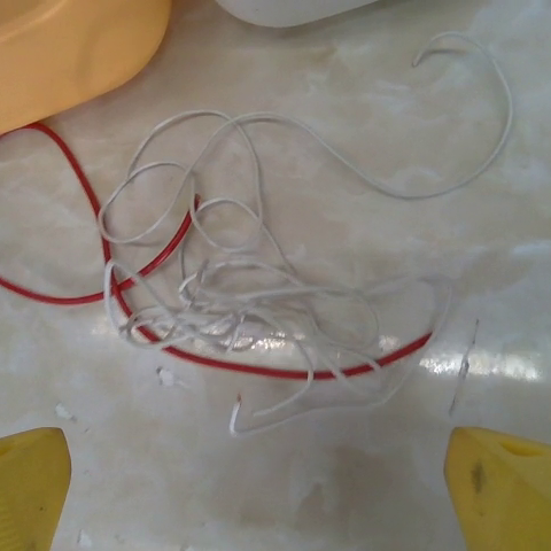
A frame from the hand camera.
the shallow orange plastic tray at pixel (25, 57) lateral position vs fingertips: Left: 0.080 m.
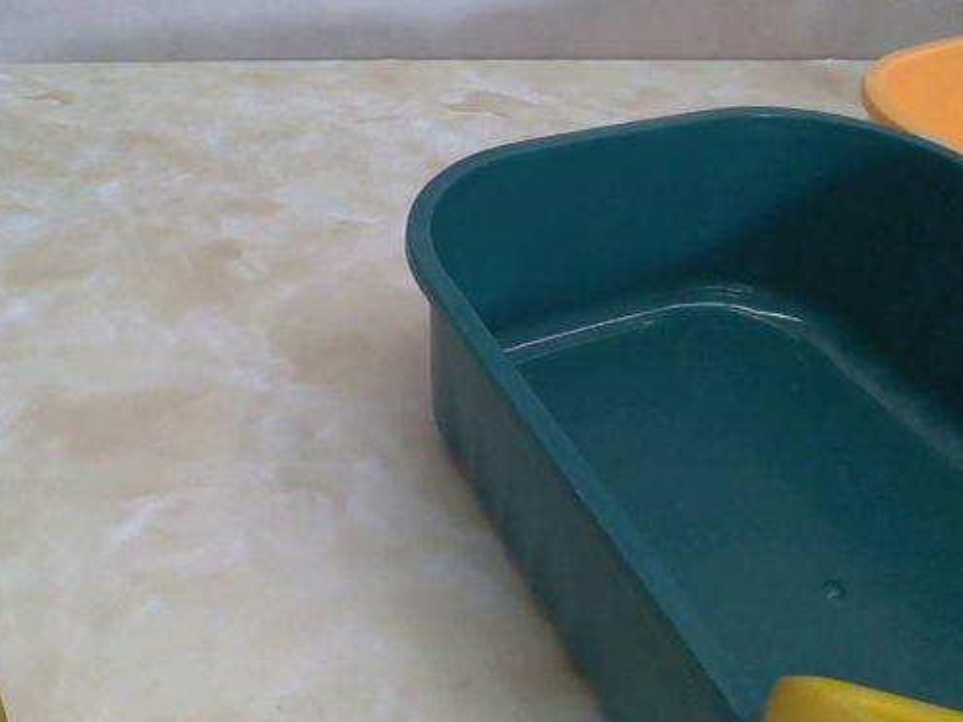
the teal tray at pixel (699, 467) lateral position vs fingertips: Right: 0.088 m.
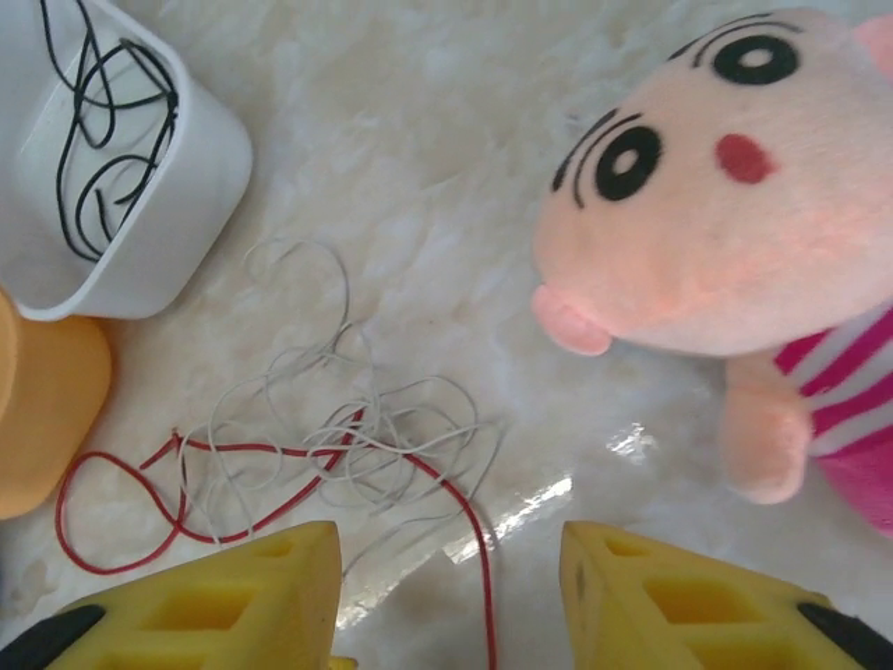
the pink plush toy at pixel (712, 222) lateral position vs fingertips: Right: 0.069 m.
